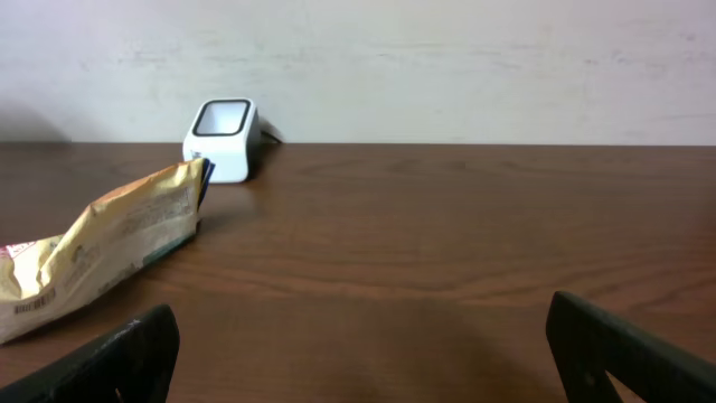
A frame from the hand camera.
the packet located at (60, 269) along-axis offset from the fingertips - 157 millimeters
L/R of the barcode located at (34, 306) w.r.t. gripper - left
the barcode located at (34, 306) approach-axis distance ahead of gripper - 138 millimeters
required lateral move for the packet located at (60, 269) - left
